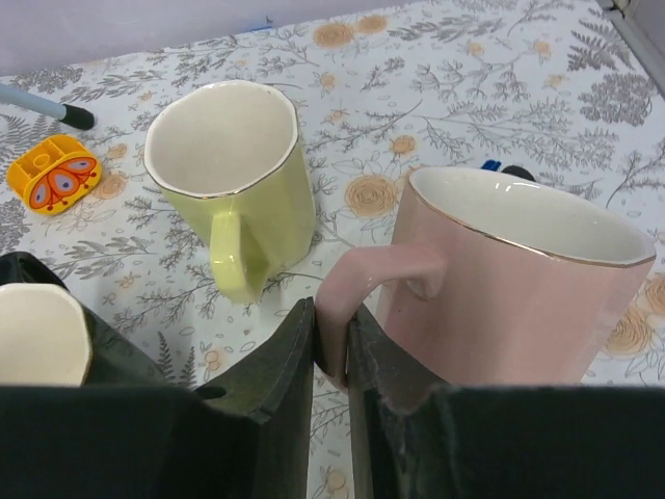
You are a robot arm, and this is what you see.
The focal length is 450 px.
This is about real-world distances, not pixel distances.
Going straight from the point at x=555, y=377 to the point at x=31, y=198 covers 0.369 metres.
The distance of the point at x=638, y=211 from the point at x=180, y=291 is about 0.326 metres.
The point at x=180, y=291 lies at roughly 0.319 metres from the camera.
The camera sees the point at x=638, y=211 at a depth of 0.309 metres.
distance from the point at x=451, y=97 to the point at x=295, y=122 is roughly 0.205 metres
The estimated depth of the point at x=555, y=377 from the camera is 0.141 metres.
Of the point at x=31, y=198 and the point at x=295, y=122, nearest the camera position is the point at x=295, y=122.
The estimated depth of the point at x=451, y=97 from the camera is 0.384 metres.
